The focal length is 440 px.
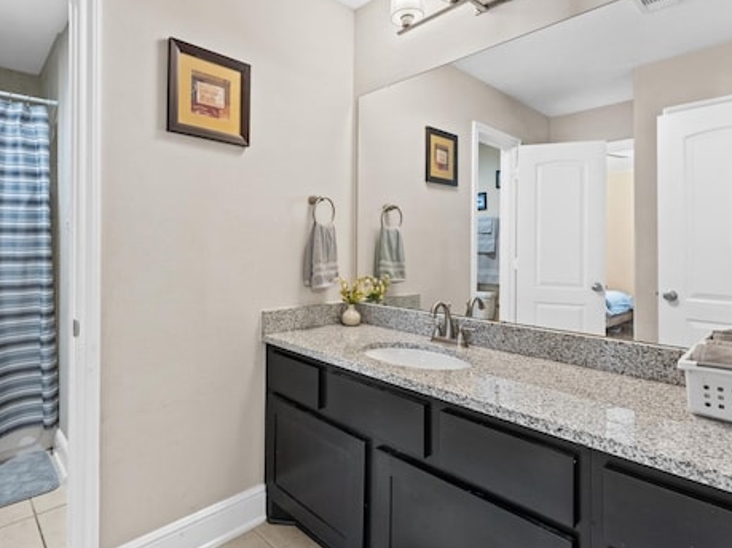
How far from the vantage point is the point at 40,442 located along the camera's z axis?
2.46 meters

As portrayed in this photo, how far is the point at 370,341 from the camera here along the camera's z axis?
188 centimetres

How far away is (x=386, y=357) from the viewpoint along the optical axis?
6.01 feet

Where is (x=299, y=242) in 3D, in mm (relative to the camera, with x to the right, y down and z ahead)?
(-322, -148, 2042)

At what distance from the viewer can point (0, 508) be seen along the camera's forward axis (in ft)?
6.29

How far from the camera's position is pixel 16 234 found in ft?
7.43

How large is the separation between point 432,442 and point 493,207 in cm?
101

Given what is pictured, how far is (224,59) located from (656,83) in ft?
4.92

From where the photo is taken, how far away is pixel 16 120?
224cm

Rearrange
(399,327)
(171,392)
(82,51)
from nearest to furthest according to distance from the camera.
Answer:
(82,51), (171,392), (399,327)

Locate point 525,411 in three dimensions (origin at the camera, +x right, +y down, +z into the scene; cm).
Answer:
(37, 33, 113)

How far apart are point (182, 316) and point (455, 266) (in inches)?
45.6

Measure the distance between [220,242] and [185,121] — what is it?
486 millimetres

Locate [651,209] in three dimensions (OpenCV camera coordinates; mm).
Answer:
(861, -202, 1466)

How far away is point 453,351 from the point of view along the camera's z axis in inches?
69.8

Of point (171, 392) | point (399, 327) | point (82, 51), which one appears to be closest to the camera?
point (82, 51)

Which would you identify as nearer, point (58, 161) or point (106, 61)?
point (106, 61)

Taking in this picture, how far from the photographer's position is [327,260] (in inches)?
82.5

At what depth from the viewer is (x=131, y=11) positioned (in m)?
1.45

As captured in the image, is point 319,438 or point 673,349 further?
point 319,438

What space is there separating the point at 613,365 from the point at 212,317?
55.6 inches

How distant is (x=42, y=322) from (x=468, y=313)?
230 centimetres

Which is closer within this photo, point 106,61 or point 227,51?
point 106,61
